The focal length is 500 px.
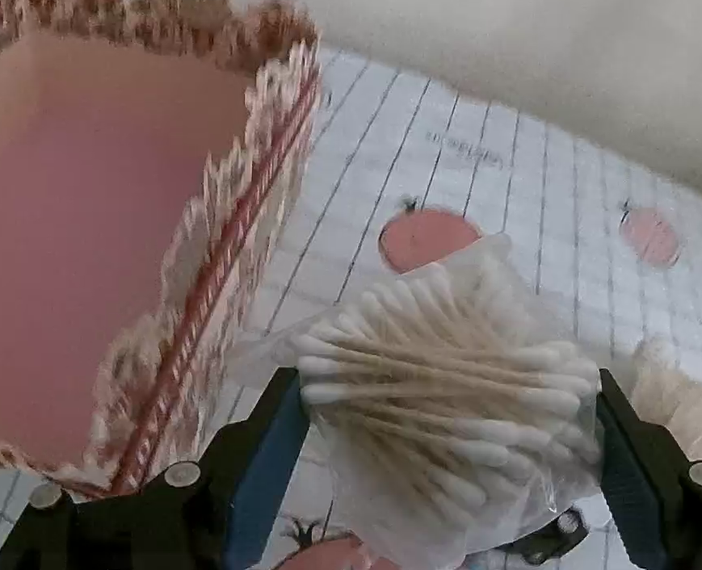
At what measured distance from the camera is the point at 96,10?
0.24 metres

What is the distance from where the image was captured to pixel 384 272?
0.29 m

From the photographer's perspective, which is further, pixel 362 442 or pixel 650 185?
pixel 650 185

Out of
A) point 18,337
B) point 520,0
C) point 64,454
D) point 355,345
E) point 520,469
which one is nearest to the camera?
point 520,469

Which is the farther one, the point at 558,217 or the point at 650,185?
the point at 650,185

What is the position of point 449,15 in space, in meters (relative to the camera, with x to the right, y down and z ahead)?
(0.088, -0.263, 0.427)

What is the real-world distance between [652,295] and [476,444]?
30.3 cm

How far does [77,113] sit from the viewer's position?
0.31 m

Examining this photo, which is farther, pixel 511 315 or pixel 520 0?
pixel 520 0

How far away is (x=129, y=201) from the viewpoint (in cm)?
28.6

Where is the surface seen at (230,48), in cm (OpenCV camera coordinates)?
(-7.2, -13.0, 25.1)

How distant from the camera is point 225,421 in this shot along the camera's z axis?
9.03 inches

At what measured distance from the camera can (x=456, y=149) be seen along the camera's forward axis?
0.37 meters

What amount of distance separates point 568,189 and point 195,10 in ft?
1.02

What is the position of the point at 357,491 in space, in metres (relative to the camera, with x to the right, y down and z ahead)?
(0.000, 0.047, 0.106)

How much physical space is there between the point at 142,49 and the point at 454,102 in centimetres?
26.7

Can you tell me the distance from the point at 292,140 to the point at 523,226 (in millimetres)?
184

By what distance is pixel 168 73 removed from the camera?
0.27 metres

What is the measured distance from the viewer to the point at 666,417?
0.695ft

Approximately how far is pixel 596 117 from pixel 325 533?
46.7 centimetres

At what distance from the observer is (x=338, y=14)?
45.9 centimetres

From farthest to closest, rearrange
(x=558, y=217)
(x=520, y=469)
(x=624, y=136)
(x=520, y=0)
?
(x=624, y=136)
(x=520, y=0)
(x=558, y=217)
(x=520, y=469)

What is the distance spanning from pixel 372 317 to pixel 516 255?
0.726 feet
